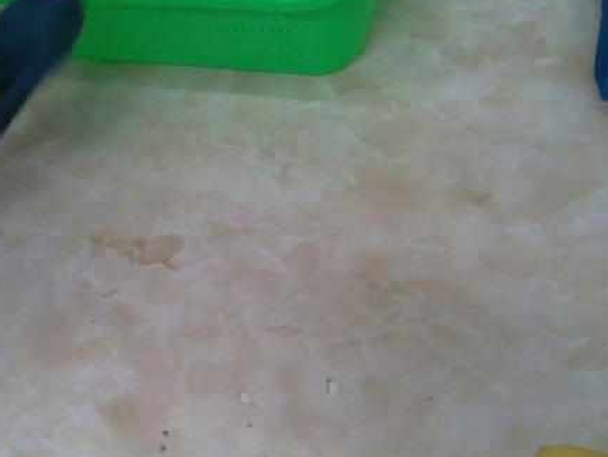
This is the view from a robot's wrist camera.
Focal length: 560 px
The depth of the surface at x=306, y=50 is 42.2 centimetres.
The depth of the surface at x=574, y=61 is 41.6 centimetres.
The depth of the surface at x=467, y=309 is 32.5 centimetres.
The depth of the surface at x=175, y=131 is 45.0 centimetres.
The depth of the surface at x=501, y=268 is 33.6 centimetres.
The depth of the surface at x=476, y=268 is 33.8 centimetres.
